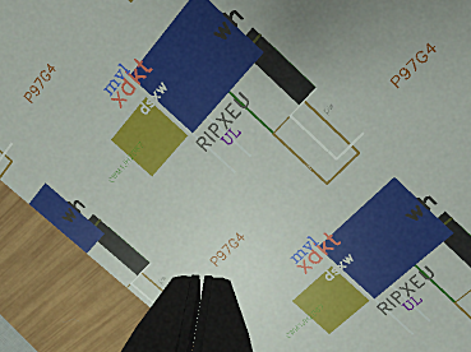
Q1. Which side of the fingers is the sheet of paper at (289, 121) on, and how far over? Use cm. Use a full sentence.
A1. Relative to the jaws, the side-to-side position of the sheet of paper is 2.7 centimetres to the right.

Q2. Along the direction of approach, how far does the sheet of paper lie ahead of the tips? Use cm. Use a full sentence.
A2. The sheet of paper lies ahead of the gripper tips, along the gripper axis, by 9.7 centimetres.

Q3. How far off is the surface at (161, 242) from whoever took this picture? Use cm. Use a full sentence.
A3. In camera coordinates, the surface at (161, 242) has a depth of 20.6 centimetres.

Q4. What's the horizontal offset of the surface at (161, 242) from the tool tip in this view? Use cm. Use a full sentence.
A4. The lateral offset of the surface at (161, 242) from the gripper fingertips is 3.4 centimetres to the left.

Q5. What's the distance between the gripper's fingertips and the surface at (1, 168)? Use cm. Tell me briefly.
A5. Distance from the fingertips to the surface at (1, 168): 15.5 centimetres.

